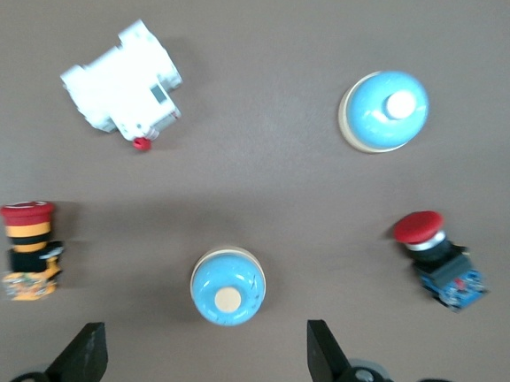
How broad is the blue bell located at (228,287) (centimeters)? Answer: Side to side, the width of the blue bell located at (228,287) is about 6.0 cm.
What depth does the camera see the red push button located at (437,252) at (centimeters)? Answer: The distance from the camera to the red push button located at (437,252) is 26.6 cm.
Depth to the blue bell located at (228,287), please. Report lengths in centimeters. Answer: The depth at the blue bell located at (228,287) is 26.4 cm.
